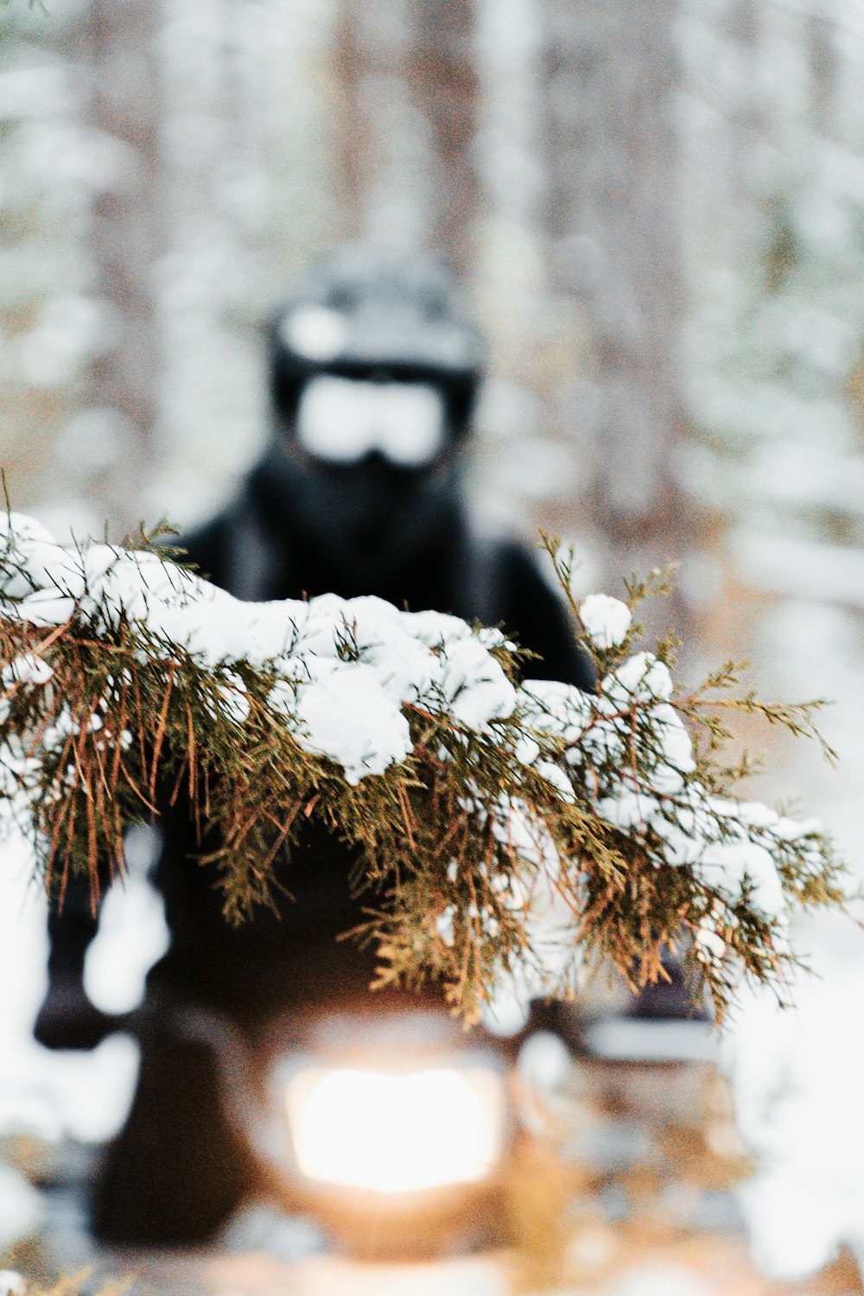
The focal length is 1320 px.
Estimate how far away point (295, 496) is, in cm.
169.8
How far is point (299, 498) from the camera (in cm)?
169.4
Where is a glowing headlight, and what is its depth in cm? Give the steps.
Pixel: (397, 1127)
Edge pixels: (290, 1127), (503, 1127)
Apparent span = 503 - 290 = 213 px
Actual span ≈ 22.0 cm
Depth = focal length · actual span / apparent span = 1320 · 22.0 / 213 = 136.3 cm
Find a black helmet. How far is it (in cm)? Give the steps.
Pixel: (378, 328)
Edge pixels: (274, 320), (480, 339)
Apparent span = √((480 - 274)² + (339 - 320)²) = 207 px
Actual span ≈ 26.5 cm
Depth = focal length · actual span / apparent span = 1320 · 26.5 / 207 = 169.0 cm
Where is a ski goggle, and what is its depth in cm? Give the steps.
Pixel: (371, 422)
Edge pixels: (297, 415), (444, 427)
Apparent span = √((444 - 297)² + (427 - 415)²) = 147 px
Actual span ≈ 18.4 cm
Depth = focal length · actual span / apparent span = 1320 · 18.4 / 147 = 165.2 cm
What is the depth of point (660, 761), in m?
0.915
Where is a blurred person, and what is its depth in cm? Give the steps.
Pixel: (300, 543)
Edge pixels: (144, 1235), (431, 263)
Apparent span = √((431 - 144)² + (1235 - 263)²) = 1013 px
Actual span ≈ 126.4 cm
Depth = focal length · actual span / apparent span = 1320 · 126.4 / 1013 = 164.7 cm
